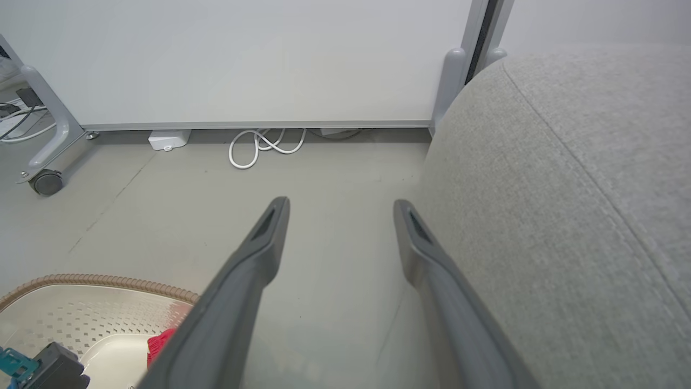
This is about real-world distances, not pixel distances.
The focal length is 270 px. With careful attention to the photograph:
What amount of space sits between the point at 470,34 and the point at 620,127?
452mm

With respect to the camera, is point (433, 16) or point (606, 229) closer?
point (606, 229)

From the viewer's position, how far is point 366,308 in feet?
1.377

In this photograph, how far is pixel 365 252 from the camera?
0.488 meters

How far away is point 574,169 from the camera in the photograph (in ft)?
0.456

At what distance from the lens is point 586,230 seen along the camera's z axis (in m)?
0.121

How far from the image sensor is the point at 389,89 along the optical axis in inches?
22.90

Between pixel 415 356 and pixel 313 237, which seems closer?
pixel 415 356

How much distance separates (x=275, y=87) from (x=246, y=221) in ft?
0.986

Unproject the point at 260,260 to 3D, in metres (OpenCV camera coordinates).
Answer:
(-0.024, 0.020, 0.078)

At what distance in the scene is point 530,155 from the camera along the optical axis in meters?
0.165

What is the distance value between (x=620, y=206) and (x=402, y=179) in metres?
0.499

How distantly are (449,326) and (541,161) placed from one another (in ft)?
0.472

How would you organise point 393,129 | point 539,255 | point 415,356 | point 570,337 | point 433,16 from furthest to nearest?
point 393,129, point 433,16, point 415,356, point 539,255, point 570,337

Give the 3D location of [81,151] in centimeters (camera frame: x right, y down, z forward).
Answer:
(-75.1, -11.9, 72.9)

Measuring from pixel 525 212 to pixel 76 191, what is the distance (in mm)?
890

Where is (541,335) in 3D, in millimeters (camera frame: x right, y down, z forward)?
(96, 69, 122)

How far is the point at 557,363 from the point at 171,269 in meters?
0.547

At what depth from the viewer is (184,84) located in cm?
59.0

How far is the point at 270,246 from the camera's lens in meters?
0.082

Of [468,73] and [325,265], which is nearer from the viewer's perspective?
[325,265]

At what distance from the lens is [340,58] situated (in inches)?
21.06

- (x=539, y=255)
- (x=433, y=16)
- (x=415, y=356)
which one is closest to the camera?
(x=539, y=255)
